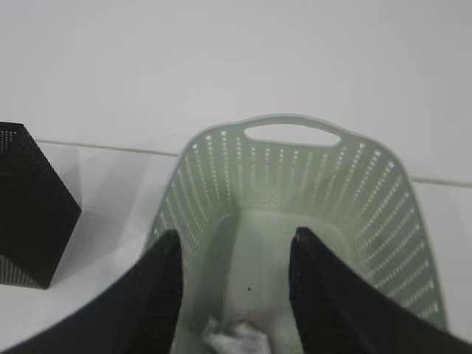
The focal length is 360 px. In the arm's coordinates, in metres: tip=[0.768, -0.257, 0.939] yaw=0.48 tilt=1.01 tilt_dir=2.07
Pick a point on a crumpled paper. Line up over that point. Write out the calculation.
Crumpled paper: at (236, 341)
Where the gripper would land: (236, 324)
Offset right in the picture ≈ 0.000 m
Offset up in the picture ≈ -0.010 m
Picture right, in the arm's axes = (cos(yaw), sin(yaw)) = (cos(0.48), sin(0.48)) = (0.887, 0.462)
Picture up, in the arm's axes = (-sin(yaw), cos(yaw)) = (-0.462, 0.887)
Move = offset right * picture right + offset up * picture up = 0.000 * (0.887, 0.462) + (-0.010) * (-0.462, 0.887) = (0.005, -0.009) m
Target = tip + move = (0.768, -0.257) + (0.005, -0.009) = (0.773, -0.266) m
Length of the move = sqrt(0.005^2 + (-0.009)^2) = 0.010 m
Lined up before the move (within 0.02 m)? 0.010 < 0.02, so yes
